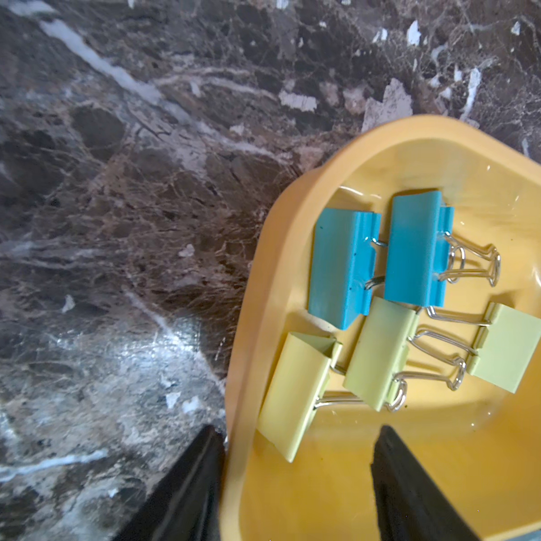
> To line the hand up with the blue clip seen at (348, 230), how far left or right, and how far up or down?
A. right: 2 cm / up: 4 cm B. right: 2 cm / down: 4 cm C. left: 2 cm / up: 4 cm D. left: 2 cm / down: 4 cm
A
> how far in front of the tool tip is the blue clip seen at (348, 230), along the approach
A. 12 cm B. 7 cm C. 2 cm D. 4 cm
B
